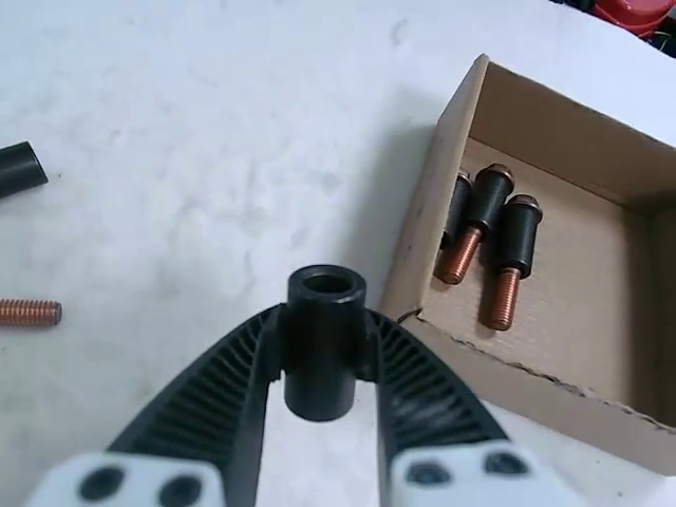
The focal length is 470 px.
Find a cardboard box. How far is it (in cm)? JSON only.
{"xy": [583, 364], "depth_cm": 22.4}
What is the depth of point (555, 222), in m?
0.261
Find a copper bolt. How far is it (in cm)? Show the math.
Location: (510, 275)
Opposite edges: (499, 330), (511, 268)
Size in the image = sqrt((511 - 499)^2 + (330 - 268)^2) = 63 px
Actual size ≈ 3.1 cm
Depth = focal length * actual size / size in the image = 470 * 3.1 / 63 = 23.1 cm
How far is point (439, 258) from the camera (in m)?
0.230
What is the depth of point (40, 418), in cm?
16.1
